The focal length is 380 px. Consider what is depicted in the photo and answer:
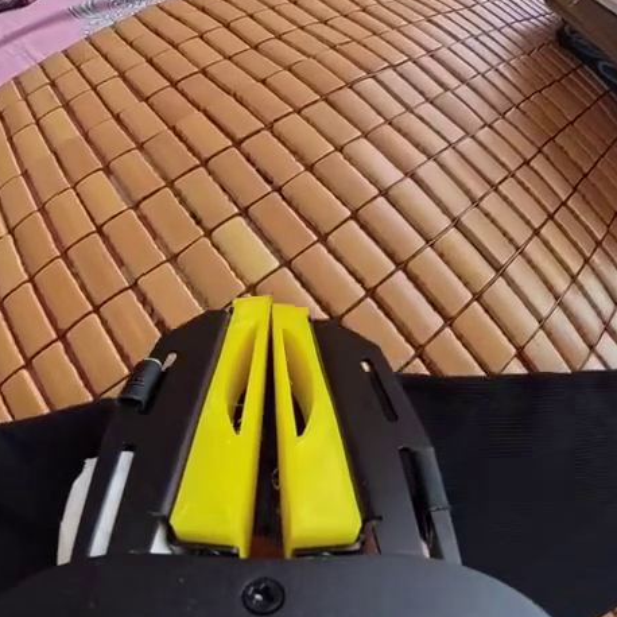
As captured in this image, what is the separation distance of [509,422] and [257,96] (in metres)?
0.257

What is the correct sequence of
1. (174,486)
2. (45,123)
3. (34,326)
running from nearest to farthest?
(174,486) → (34,326) → (45,123)

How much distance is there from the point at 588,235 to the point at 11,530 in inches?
16.13

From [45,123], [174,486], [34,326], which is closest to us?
[174,486]

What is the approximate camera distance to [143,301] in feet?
0.621

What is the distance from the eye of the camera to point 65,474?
152 millimetres

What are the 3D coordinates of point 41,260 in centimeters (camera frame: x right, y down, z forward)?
(-15.6, -2.7, 18.6)

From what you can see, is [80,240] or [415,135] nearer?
[80,240]

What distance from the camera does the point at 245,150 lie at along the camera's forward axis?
8.74 inches

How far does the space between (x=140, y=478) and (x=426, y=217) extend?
0.681 ft

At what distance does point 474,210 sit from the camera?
0.748ft

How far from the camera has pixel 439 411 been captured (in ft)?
0.605

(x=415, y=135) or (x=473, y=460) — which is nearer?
(x=473, y=460)

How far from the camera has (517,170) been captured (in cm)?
24.5

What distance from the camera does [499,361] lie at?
0.657 feet

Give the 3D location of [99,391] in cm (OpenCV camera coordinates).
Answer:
(-10.5, 4.3, 17.2)

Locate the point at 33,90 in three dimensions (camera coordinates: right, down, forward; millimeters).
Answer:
(-222, -178, 226)

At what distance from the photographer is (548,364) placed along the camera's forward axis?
0.667ft

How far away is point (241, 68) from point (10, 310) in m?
0.231

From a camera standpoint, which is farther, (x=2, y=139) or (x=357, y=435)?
(x=2, y=139)

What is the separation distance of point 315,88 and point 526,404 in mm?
245

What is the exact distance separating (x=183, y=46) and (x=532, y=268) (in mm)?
306

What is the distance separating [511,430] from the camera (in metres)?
0.183
